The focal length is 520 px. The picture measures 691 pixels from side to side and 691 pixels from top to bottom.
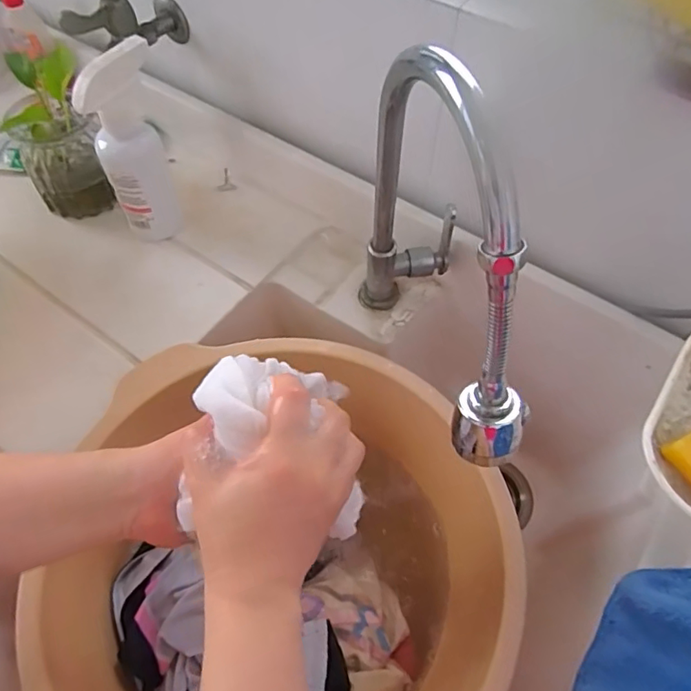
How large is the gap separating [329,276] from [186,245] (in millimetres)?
168

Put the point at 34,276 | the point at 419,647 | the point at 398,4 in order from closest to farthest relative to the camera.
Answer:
1. the point at 398,4
2. the point at 419,647
3. the point at 34,276

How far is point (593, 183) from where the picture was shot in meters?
0.42

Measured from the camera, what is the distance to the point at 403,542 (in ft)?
1.74

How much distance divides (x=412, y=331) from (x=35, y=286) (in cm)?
43.1

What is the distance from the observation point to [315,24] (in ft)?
1.68

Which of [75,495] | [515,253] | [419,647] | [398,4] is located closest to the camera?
[515,253]

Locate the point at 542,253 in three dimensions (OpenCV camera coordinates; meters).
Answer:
(0.178, -0.083, 0.470)

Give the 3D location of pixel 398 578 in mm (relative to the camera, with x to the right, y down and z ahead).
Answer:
(53, 235, 515)

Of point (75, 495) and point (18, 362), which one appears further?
point (18, 362)

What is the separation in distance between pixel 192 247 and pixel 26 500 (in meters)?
0.35

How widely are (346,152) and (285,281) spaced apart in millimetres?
176

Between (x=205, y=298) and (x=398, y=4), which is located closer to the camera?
(x=398, y=4)

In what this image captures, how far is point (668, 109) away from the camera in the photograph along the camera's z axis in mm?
369

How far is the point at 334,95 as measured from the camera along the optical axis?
56.5cm

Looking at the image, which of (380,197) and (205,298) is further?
(205,298)

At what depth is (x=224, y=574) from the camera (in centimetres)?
27.0

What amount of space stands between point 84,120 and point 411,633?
0.61 metres

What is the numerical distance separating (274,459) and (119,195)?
0.38m

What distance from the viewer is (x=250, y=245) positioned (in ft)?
1.95

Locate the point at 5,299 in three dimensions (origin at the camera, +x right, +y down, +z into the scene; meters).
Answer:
(-0.356, -0.047, 0.538)

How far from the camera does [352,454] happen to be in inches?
12.80

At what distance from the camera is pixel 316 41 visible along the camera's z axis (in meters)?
0.53
